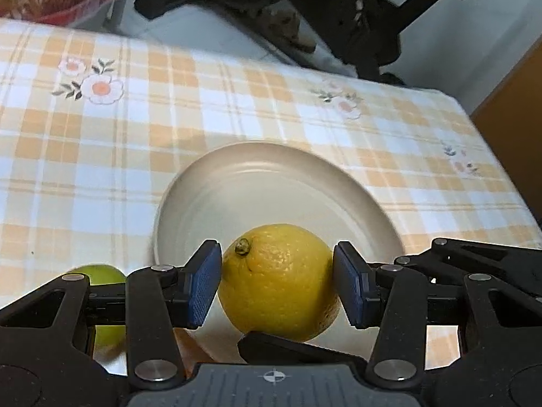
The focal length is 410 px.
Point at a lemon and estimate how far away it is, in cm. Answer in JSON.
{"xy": [276, 288], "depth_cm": 14.5}
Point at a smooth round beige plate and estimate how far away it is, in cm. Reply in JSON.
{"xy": [239, 187], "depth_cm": 30.9}
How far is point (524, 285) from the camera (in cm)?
15.4
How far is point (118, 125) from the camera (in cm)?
30.9
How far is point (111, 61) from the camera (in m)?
0.353
